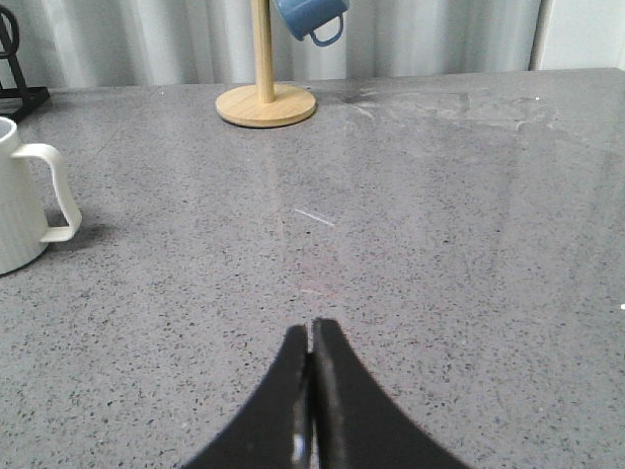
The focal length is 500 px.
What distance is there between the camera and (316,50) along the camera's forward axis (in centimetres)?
74.2

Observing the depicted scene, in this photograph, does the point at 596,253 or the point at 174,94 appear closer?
the point at 596,253

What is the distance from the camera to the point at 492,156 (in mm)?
508

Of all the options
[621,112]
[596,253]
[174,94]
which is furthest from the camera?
[174,94]

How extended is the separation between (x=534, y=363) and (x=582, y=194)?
21.8cm

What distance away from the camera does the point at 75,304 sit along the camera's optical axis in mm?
336

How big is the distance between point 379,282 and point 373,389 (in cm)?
26.4

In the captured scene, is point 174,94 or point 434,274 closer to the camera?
point 434,274

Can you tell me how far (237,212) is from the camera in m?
0.43

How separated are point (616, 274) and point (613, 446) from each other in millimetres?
144

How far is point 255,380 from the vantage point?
27.8 cm

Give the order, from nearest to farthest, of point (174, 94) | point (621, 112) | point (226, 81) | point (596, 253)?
point (596, 253), point (621, 112), point (174, 94), point (226, 81)

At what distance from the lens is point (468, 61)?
30.17 inches

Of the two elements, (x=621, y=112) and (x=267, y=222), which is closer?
(x=267, y=222)

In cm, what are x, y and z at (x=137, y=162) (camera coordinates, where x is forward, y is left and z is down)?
(52.1, 18.4, -7.5)

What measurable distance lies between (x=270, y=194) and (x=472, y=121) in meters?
0.28

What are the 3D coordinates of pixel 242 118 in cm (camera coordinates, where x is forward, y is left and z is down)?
(58.8, 8.3, -13.8)

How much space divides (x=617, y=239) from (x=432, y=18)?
0.47 meters

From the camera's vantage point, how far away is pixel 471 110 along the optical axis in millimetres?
617

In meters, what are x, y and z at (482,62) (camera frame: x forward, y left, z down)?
(0.763, -0.259, -0.263)

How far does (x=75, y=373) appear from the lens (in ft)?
0.94

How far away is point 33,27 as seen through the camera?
2.332ft

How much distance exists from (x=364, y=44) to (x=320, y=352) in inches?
28.41
